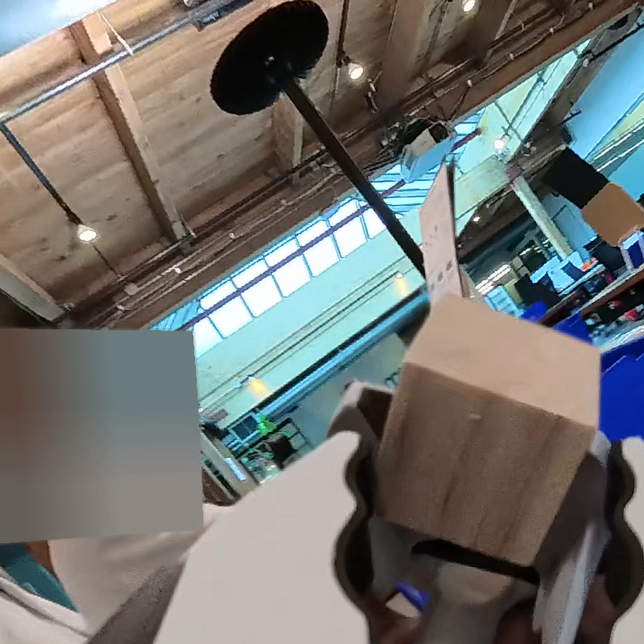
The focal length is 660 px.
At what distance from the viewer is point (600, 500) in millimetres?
136

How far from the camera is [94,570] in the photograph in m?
1.138

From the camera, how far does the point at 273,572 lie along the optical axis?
0.090m

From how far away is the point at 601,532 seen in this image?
0.142 metres
